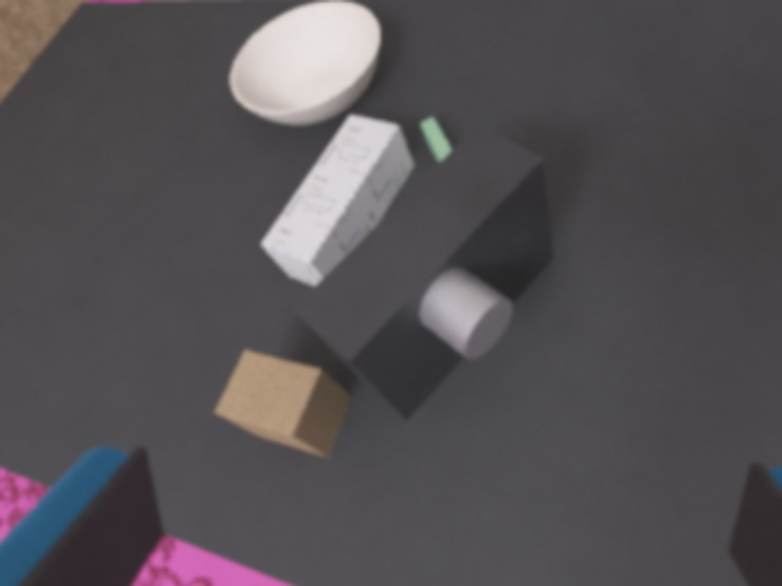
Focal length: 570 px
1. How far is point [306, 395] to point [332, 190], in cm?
17.7 cm.
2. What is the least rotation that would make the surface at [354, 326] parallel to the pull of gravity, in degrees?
90 deg.
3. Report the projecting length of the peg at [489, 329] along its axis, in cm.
3.7 cm.
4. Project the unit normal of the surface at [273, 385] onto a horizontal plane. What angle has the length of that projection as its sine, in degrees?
0 deg.
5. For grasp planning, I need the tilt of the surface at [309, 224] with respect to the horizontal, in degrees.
0 deg.
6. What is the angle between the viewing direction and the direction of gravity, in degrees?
35 deg.
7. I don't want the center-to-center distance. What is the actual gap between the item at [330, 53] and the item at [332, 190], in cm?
3.4 cm.
